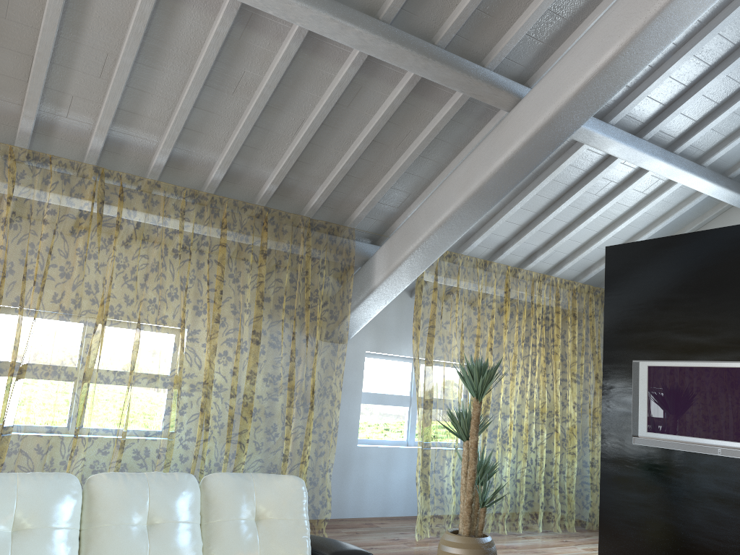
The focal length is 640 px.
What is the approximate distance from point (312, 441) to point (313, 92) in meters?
7.19

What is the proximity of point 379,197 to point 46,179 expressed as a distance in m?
6.54

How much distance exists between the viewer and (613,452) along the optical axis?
16.7ft

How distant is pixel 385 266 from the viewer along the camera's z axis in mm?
5393

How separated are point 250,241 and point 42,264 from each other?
10.1 ft

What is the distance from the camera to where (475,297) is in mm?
12797

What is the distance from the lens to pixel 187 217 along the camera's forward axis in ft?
33.5

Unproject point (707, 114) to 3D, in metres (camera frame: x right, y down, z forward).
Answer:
(2.74, -1.32, 5.19)

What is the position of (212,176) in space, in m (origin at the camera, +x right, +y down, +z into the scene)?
(-1.18, -0.75, 4.78)

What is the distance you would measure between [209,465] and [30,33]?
23.0ft

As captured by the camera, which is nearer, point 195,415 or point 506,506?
point 195,415

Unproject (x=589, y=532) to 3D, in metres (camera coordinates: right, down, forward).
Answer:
(2.23, 2.59, 6.51)

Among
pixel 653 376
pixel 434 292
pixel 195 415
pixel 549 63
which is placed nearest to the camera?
pixel 549 63

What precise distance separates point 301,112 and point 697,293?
3.17 meters

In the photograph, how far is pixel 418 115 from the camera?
468 centimetres

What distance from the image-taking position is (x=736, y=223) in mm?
6272

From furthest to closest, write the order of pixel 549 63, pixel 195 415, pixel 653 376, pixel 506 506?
pixel 506 506
pixel 195 415
pixel 653 376
pixel 549 63

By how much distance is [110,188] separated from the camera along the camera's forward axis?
32.7ft

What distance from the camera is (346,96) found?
441 cm

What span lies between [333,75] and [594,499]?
17841 mm

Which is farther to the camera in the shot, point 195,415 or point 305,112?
point 195,415

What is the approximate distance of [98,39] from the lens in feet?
12.3

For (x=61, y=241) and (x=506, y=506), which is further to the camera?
(x=506, y=506)
